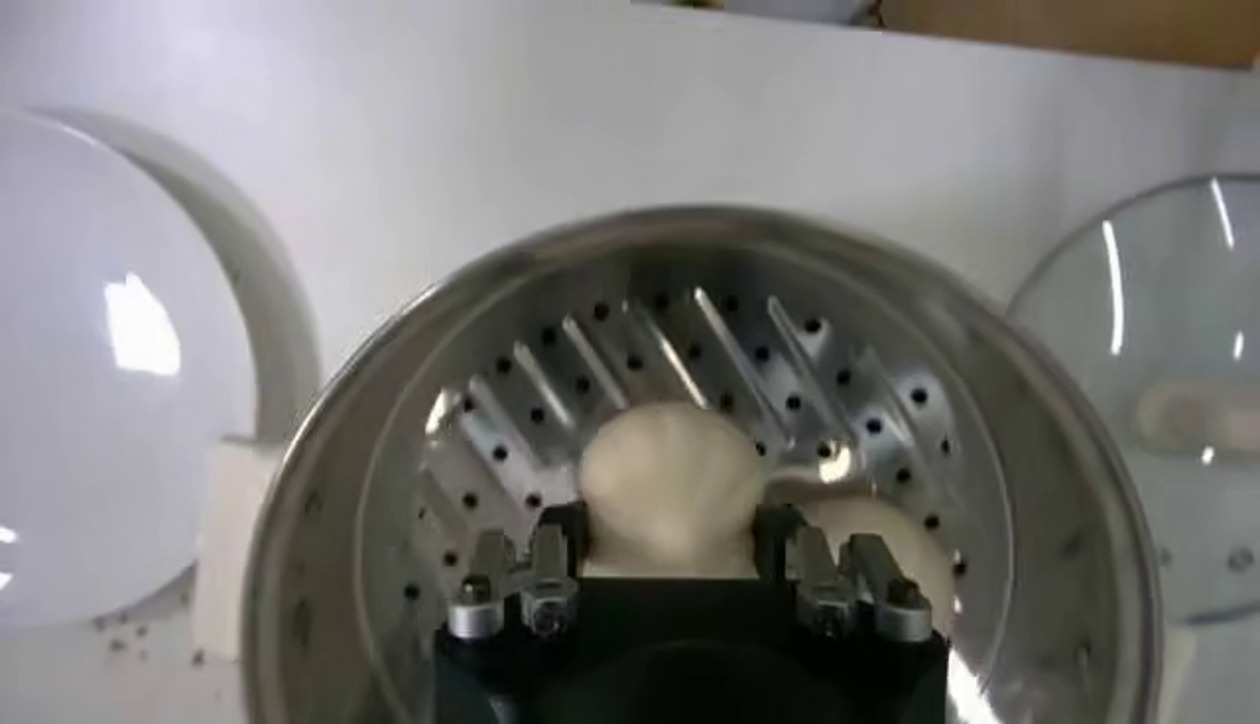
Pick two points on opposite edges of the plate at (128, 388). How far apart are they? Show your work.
True size ≈ 27.8 cm
Edges: (127, 160), (127, 604)
Size in pixels = 604 − 160 = 444 px
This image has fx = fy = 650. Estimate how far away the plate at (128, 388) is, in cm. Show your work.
Distance = focal length × true size ÷ size in pixels = 650 × 27.8 ÷ 444 = 40.7 cm
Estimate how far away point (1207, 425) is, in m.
0.36
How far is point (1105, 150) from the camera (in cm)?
39.8
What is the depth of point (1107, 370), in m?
0.41
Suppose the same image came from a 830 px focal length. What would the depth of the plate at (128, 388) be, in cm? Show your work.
Distance = focal length × true size ÷ size in pixels = 830 × 27.8 ÷ 444 = 52.0 cm
